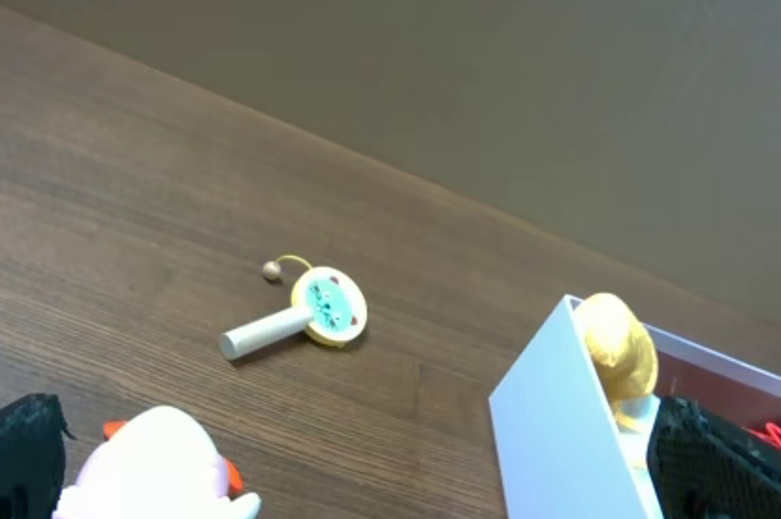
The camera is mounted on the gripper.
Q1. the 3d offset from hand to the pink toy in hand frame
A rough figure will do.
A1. 7 centimeters left; 11 centimeters down; 7 centimeters forward

